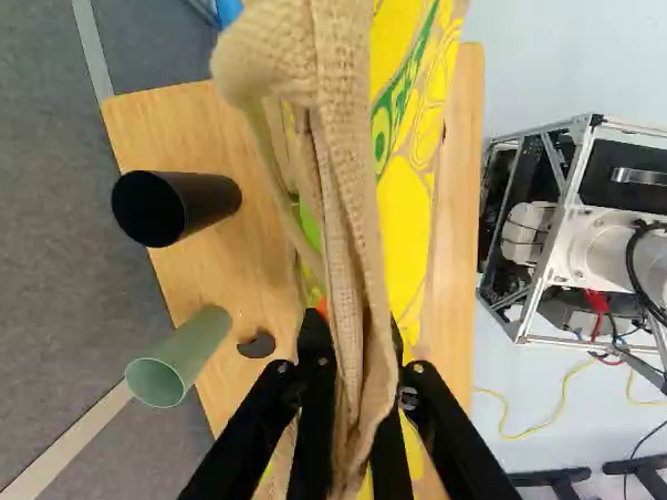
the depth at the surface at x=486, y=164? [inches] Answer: 38.3 inches
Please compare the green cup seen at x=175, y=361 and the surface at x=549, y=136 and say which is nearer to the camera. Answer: the green cup seen at x=175, y=361
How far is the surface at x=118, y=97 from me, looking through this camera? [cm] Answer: 45.1 centimeters
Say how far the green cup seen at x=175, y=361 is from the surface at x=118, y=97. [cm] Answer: 42.9 centimeters
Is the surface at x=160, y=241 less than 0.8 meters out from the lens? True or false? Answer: true
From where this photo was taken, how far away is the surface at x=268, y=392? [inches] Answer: 4.5 inches
